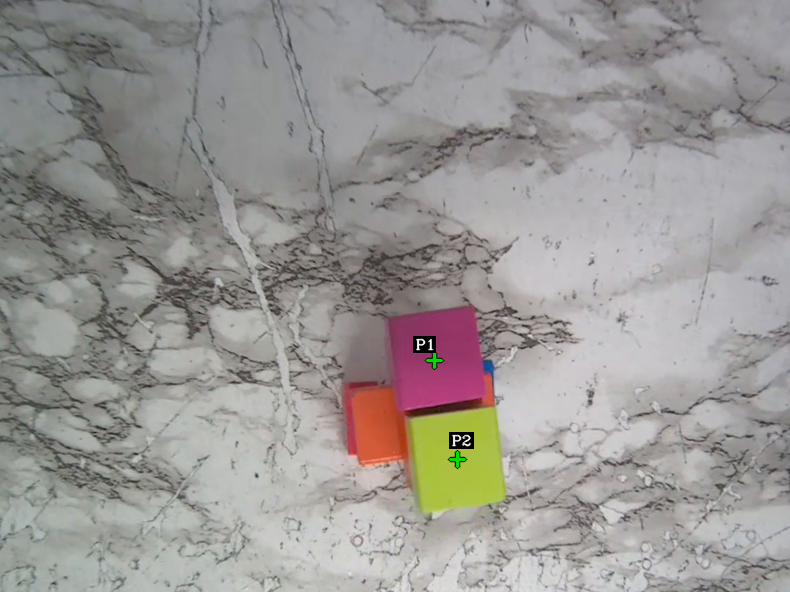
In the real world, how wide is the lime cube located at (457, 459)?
3.1 cm
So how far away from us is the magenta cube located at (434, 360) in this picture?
18.0 cm
